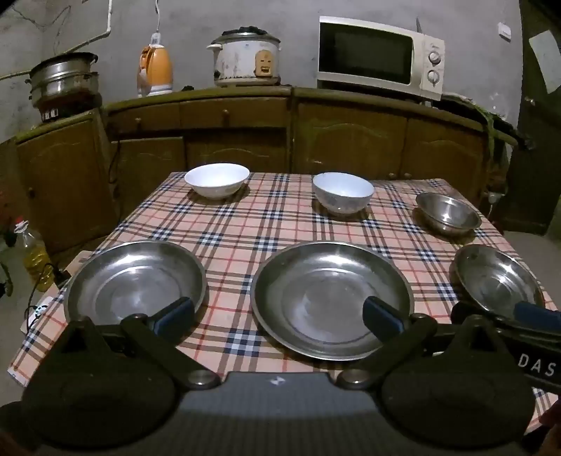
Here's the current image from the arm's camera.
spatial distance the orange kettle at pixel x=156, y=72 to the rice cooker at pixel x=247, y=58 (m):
0.36
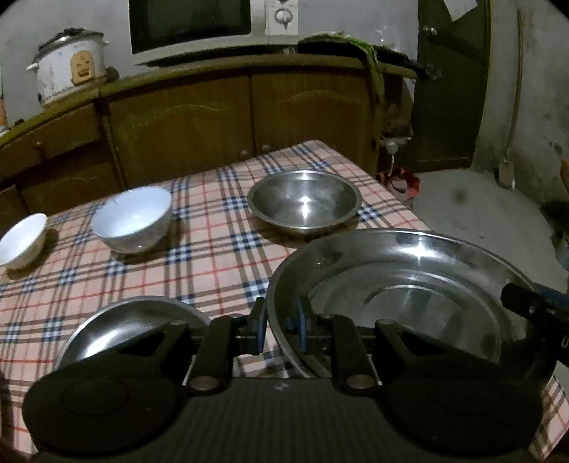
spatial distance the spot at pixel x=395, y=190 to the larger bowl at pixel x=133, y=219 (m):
0.99
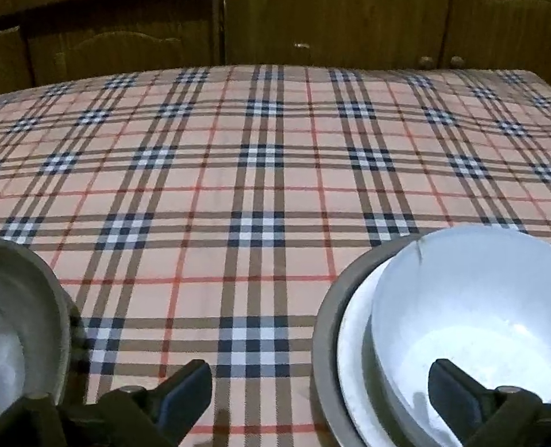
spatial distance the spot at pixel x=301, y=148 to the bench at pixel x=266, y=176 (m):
0.05
